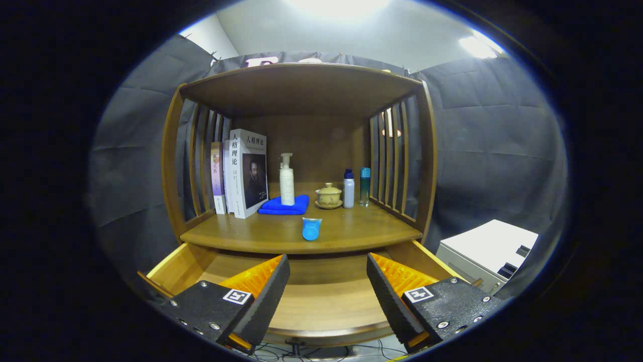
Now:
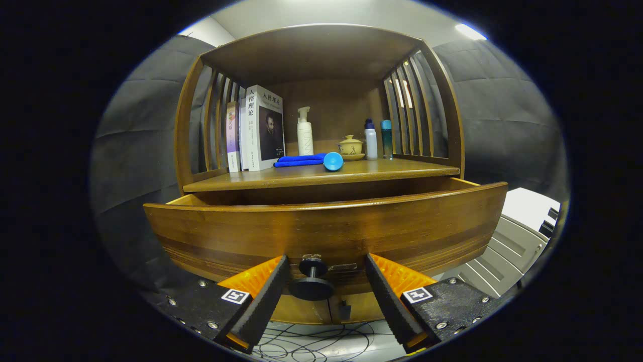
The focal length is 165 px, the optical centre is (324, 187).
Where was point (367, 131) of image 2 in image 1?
[346, 182]
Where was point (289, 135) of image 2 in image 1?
[272, 174]
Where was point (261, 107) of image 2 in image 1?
[244, 154]
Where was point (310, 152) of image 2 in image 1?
[291, 198]
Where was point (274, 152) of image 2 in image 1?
[257, 196]
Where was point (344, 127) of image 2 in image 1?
[324, 168]
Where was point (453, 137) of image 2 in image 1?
[425, 204]
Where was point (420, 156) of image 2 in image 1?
[392, 210]
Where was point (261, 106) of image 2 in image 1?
[244, 153]
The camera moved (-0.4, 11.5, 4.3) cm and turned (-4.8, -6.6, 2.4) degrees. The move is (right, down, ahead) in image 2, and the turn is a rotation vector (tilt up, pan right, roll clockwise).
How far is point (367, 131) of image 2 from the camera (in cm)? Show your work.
In image 1: (346, 182)
Lens distortion: too large to triangulate
Estimated depth ≈ 43.4 cm
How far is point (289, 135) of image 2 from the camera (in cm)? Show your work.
In image 1: (272, 174)
Lens distortion: too large to triangulate
Estimated depth ≈ 54.1 cm
